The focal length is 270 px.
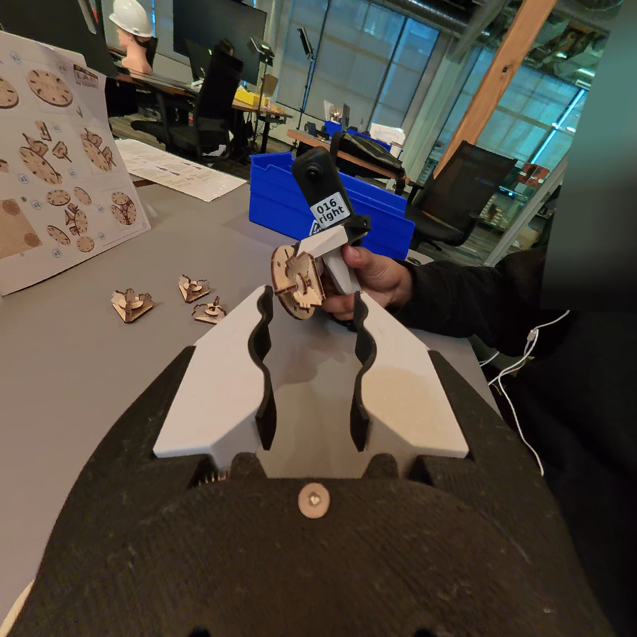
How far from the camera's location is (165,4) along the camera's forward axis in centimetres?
471.8

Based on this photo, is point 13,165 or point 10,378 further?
point 13,165

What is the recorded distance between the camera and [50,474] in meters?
0.140

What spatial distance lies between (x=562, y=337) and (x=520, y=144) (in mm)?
6549

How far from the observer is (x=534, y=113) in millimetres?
4634

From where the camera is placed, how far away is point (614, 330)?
0.233 meters

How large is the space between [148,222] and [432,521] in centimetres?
42.1

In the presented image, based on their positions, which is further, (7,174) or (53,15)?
(53,15)

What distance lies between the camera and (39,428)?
0.502 ft

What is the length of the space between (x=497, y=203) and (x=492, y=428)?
5.685 meters

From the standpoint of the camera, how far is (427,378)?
0.268ft

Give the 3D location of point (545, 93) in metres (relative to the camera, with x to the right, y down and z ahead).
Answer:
(3.810, -3.782, 4.483)

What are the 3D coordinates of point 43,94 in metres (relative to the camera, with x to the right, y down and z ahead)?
(-0.237, -0.193, 0.230)

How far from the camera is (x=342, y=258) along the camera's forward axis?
9.39 inches

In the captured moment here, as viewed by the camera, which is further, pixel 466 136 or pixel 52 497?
pixel 466 136

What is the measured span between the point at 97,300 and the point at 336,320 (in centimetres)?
23.7

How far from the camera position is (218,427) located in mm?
67
